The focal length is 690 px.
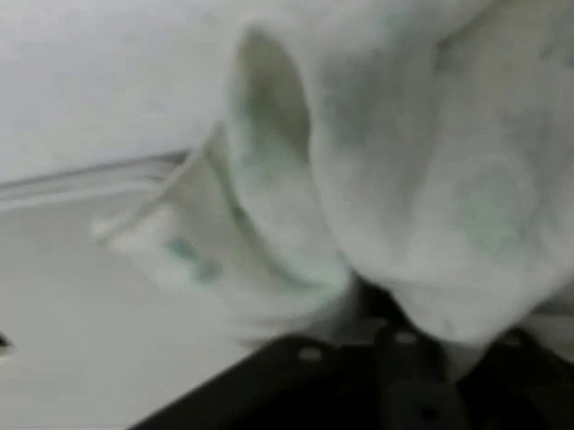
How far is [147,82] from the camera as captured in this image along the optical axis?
14.6 centimetres

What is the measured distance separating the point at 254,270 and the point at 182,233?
0.016 metres

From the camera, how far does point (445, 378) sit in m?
0.115

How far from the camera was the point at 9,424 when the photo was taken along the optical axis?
10.18 inches

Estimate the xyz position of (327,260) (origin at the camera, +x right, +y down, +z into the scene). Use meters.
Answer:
(0.008, 0.009, 0.134)

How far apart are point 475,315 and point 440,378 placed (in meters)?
0.019

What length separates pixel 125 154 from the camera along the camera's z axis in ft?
0.531

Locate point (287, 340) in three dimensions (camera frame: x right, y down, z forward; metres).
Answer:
(0.000, 0.022, 0.122)

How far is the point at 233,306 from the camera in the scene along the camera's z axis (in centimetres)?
13.7

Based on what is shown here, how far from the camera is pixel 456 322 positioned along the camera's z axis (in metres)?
0.127

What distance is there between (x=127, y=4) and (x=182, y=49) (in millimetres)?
13

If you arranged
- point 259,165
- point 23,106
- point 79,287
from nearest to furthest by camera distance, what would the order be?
point 259,165
point 23,106
point 79,287

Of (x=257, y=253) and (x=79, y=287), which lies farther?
(x=79, y=287)

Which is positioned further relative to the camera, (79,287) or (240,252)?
(79,287)

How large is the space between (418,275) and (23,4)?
3.67 inches

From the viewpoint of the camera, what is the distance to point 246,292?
13.6 cm

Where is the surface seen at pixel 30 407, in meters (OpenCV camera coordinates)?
(-0.092, 0.069, 0.246)

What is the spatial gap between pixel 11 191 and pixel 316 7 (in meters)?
0.093

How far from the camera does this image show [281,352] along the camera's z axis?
0.119 meters

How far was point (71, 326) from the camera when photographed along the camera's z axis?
0.659 feet

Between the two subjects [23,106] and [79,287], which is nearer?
[23,106]

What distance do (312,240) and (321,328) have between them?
19 mm

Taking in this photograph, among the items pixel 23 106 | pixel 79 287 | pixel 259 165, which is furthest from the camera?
pixel 79 287
